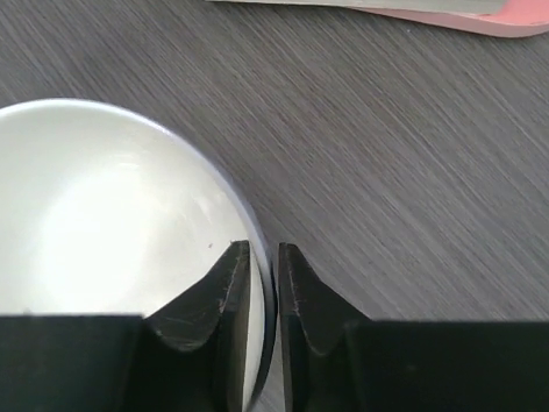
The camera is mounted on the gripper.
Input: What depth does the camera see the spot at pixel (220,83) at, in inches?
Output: 12.1 inches.
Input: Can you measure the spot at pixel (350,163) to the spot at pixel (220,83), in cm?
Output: The distance is about 10.4 centimetres.
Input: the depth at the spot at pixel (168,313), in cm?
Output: About 8.7 centimetres from the camera.
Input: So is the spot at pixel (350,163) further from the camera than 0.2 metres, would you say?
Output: yes
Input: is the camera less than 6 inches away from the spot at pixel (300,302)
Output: yes
